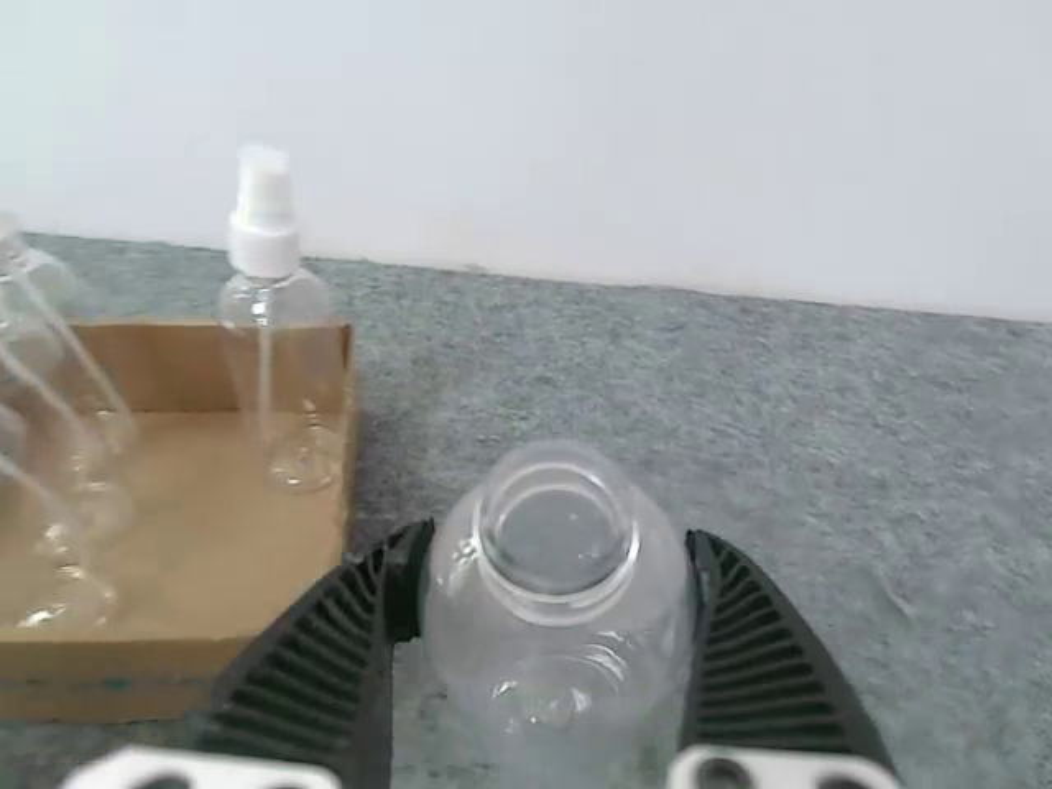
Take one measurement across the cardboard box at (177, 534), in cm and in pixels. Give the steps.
True size ≈ 17.3 cm
Opposite edges: (173, 715), (183, 324)
Apparent size = √((183 - 173)² + (715 - 324)²) = 391 px
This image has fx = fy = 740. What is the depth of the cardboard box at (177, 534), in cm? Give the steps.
Depth = focal length × true size / apparent size = 740 × 17.3 / 391 = 32.7 cm
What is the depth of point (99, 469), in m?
0.358
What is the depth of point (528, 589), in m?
0.112
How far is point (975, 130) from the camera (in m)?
0.448
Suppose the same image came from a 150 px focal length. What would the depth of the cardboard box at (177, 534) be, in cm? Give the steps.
Depth = focal length × true size / apparent size = 150 × 17.3 / 391 = 6.6 cm
